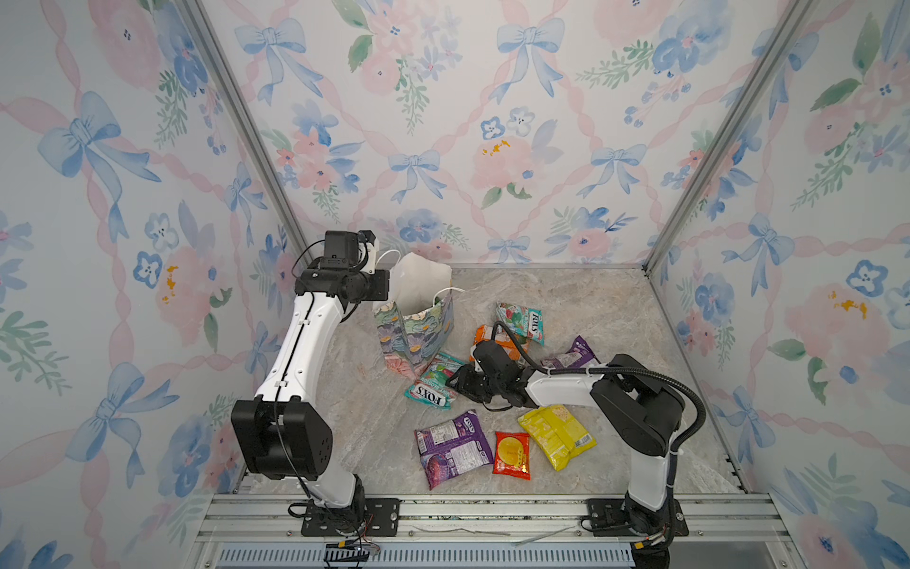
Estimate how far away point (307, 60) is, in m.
0.793
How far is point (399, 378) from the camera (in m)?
0.966
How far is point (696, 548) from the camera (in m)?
0.745
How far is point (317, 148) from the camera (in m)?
0.944
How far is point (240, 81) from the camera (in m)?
0.819
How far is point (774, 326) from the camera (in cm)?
77.6
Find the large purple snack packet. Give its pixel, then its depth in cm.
(450, 448), 82.1 cm
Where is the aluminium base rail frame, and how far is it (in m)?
(436, 532), 0.740 m
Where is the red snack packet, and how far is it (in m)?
(512, 450), 0.835 m
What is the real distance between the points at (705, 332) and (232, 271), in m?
1.261
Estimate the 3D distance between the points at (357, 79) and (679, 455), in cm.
99.0
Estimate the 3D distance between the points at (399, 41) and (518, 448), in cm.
95.4
